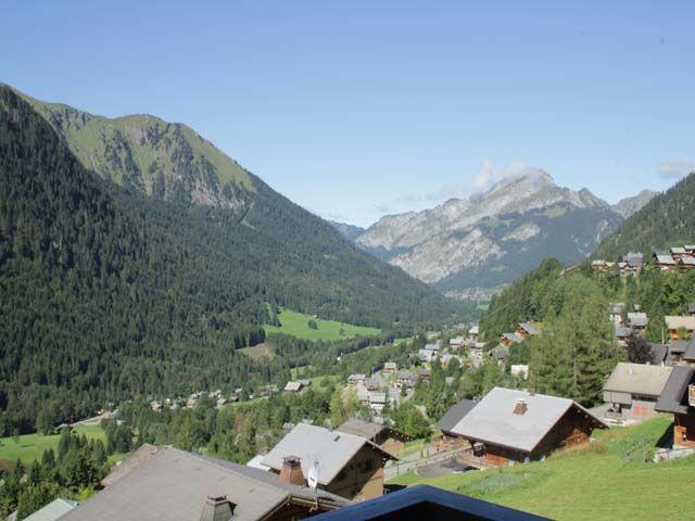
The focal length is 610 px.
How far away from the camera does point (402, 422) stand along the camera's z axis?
72688 mm

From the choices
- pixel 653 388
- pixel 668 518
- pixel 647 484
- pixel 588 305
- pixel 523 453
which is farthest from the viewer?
pixel 588 305

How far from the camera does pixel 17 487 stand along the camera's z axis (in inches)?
2844

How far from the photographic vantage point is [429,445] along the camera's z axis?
67625 millimetres

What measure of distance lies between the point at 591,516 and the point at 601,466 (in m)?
8.60

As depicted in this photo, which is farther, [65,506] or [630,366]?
[630,366]

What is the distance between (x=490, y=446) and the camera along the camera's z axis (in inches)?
1672

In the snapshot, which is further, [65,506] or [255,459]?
[255,459]

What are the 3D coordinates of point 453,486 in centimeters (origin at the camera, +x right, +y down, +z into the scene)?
(540, 1154, 3133)

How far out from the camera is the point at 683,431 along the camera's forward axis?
29.5 meters

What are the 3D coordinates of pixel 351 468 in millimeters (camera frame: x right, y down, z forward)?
(242, 13258, 39188)

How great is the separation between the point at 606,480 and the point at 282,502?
40.6 feet

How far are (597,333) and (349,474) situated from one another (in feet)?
107

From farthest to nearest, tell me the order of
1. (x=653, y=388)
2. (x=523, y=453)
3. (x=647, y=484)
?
(x=653, y=388) > (x=523, y=453) > (x=647, y=484)

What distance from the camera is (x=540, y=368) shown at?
190 feet

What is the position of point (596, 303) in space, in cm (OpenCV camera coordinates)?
(2694, 464, 6644)

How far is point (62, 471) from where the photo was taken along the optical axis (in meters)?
75.6

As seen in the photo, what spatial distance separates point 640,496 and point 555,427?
22087 millimetres

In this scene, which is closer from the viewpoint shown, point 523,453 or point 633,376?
point 523,453

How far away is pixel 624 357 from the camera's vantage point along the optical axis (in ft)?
202

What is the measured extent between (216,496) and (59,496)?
52234 millimetres

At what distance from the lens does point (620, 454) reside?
2823 cm

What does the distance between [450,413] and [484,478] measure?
34569 millimetres
